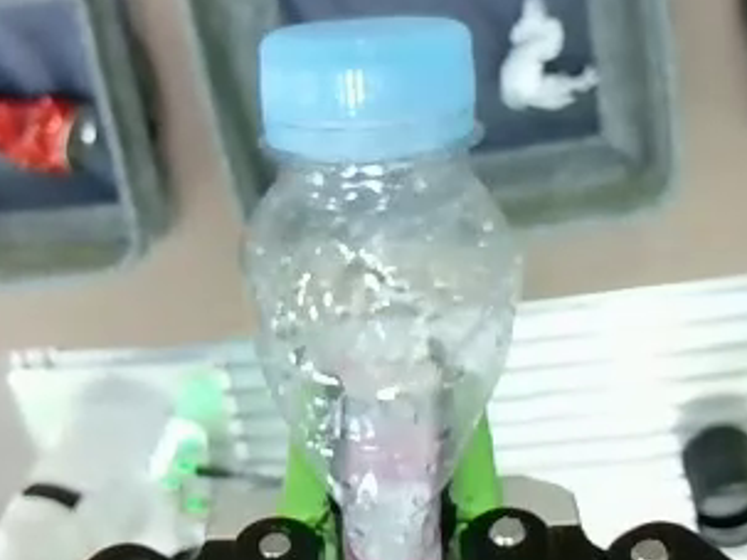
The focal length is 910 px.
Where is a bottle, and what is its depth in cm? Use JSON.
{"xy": [383, 262], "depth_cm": 11.4}
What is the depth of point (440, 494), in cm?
11.9
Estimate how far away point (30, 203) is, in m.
0.68
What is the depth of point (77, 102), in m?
0.64
